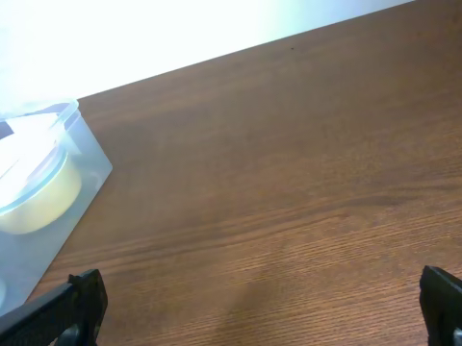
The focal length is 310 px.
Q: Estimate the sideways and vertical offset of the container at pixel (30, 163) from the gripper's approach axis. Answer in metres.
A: 0.202 m left, then 0.037 m down
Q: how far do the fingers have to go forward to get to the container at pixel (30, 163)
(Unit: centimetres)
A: Approx. 18.0 cm
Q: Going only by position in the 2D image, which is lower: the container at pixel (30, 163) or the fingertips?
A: The fingertips
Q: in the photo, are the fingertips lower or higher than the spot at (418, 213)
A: Lower
